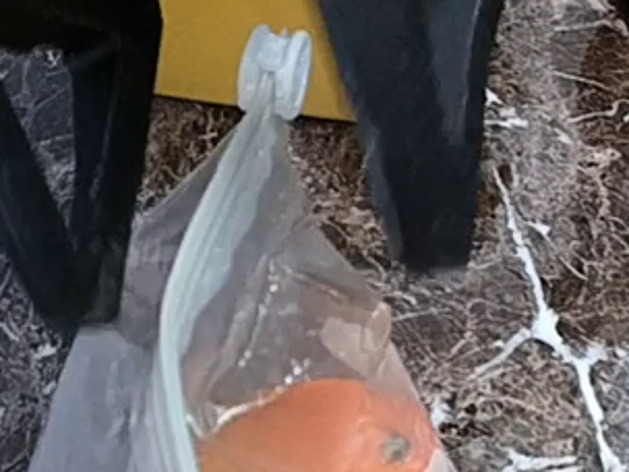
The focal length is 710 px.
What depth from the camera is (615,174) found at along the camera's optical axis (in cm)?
36.7

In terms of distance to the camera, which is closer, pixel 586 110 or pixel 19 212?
pixel 19 212

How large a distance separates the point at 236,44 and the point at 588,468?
281mm

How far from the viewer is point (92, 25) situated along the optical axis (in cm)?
13.3

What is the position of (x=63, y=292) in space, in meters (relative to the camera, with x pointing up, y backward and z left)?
(-0.009, -0.112, 0.041)

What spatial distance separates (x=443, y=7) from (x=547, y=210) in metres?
0.28

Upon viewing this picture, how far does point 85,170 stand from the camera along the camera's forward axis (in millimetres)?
129

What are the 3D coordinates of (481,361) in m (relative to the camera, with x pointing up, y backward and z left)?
(-0.056, -0.319, -0.078)

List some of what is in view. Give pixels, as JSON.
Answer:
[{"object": "zip-top bag", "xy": [325, 313]}]

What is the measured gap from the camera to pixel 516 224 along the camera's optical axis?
1.182ft

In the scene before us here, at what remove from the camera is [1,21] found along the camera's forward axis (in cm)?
11.9

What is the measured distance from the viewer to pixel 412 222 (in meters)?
0.08

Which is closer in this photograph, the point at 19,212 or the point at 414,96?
the point at 414,96

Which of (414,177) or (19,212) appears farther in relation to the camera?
(19,212)

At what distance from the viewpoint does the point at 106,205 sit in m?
0.13

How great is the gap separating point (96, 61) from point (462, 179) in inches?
3.52

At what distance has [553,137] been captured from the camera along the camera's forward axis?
1.283 feet

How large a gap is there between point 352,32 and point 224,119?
393 mm
